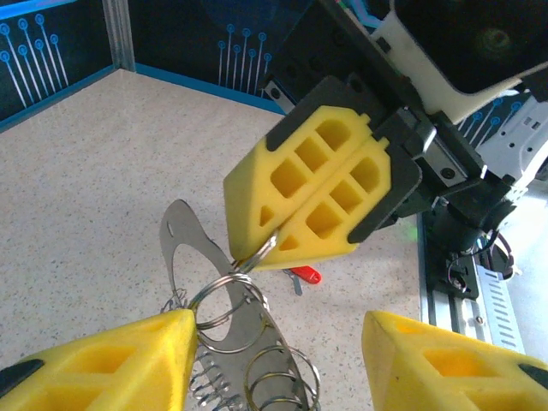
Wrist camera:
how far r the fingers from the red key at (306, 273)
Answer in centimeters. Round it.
Estimated at 35cm.

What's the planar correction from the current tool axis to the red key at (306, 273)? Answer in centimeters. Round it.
The gripper should go 4cm to the right and 21cm down.

